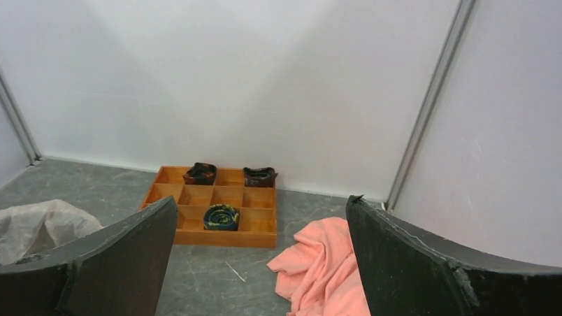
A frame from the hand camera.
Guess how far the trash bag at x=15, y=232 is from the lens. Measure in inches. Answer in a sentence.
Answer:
The range from the camera to the trash bag is 16.0 in.
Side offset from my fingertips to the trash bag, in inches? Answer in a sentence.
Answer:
The left/right displacement of the trash bag relative to the tool tip is 13.2 in left.
